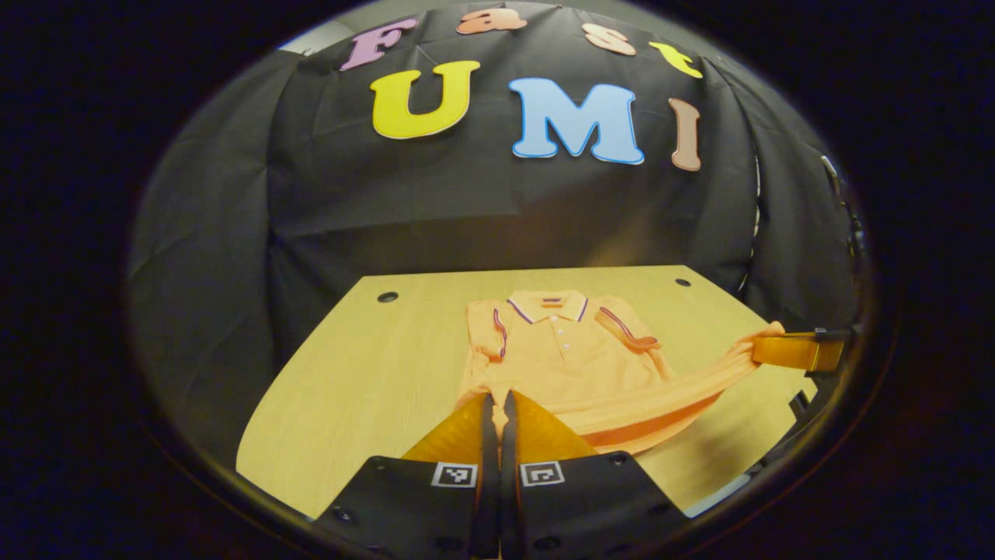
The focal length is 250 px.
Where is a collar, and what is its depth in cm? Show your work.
Location: (537, 306)
Edge pixels: (515, 307), (586, 306)
Size in pixels = √((586 − 515)² + (307 − 306)²) = 71 px
Physical size ≈ 16.2 cm
Distance from the camera = focal length × physical size ÷ size in pixels = 250 × 16.2 ÷ 71 = 57.0 cm
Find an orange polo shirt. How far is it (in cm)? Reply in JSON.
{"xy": [564, 347], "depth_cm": 42.0}
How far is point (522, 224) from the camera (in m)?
0.68
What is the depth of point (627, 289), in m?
0.62
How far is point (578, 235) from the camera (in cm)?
70.3
